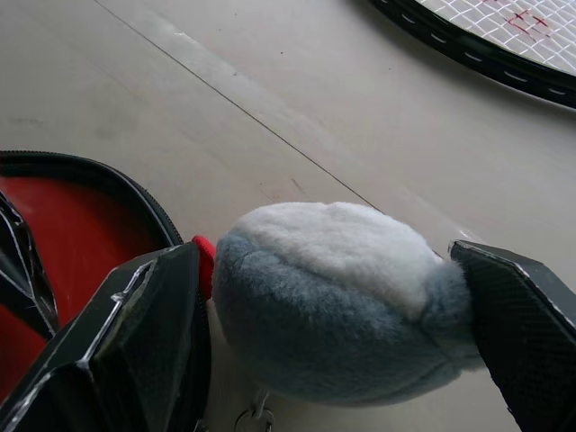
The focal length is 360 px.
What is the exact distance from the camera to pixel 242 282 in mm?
87

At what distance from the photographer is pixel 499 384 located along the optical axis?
0.074 metres

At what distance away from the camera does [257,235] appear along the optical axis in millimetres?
94

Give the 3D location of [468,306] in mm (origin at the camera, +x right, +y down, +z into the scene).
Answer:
(42, 21, 81)

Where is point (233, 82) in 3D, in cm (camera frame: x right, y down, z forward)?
(-2.8, -7.5, 19.9)

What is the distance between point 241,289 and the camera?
87 millimetres

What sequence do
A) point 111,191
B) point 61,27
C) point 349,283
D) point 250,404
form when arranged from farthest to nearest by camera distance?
point 61,27 → point 111,191 → point 250,404 → point 349,283

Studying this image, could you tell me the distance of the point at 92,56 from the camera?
195 mm

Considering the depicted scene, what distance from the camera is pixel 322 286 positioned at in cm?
7.9

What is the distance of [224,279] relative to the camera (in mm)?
93

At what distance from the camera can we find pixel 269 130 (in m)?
0.187

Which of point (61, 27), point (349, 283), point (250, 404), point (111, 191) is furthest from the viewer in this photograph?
point (61, 27)

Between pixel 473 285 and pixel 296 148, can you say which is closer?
pixel 473 285

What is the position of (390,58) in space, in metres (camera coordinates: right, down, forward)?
(0.068, -0.100, 0.223)

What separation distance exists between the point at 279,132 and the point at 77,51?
12.3 cm

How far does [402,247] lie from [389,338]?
0.071ft

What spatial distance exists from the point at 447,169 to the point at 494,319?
0.132 m

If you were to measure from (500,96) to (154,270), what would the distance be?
0.238 metres

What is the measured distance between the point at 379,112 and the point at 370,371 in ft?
0.525

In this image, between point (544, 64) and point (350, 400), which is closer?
point (350, 400)

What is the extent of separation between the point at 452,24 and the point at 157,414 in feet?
0.834

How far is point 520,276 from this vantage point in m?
0.069

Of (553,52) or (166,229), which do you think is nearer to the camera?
(166,229)
